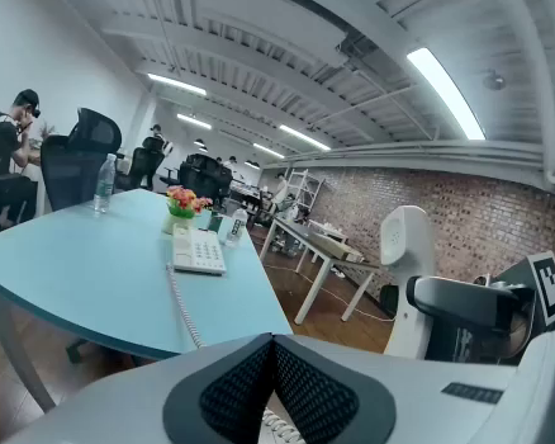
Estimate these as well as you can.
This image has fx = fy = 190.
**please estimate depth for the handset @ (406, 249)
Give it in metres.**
0.14

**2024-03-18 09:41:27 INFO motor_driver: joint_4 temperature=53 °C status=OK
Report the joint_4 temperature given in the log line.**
The logged joint_4 temperature is 53 °C.

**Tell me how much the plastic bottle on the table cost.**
The photo doesn't show what the bottle cost, so I can't tell.

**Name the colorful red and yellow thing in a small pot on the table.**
It is a small pot of flowers.

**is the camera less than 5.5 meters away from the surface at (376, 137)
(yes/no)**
Yes.

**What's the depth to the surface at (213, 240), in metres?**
0.65

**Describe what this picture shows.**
A wide-angle view of an office with a light blue table holding a corded phone base, a bottle and a small pot of flowers, with a gripper in the foreground, a white handset held up at the right, and people, chairs and a brick wall behind.

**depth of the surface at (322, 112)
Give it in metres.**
3.66

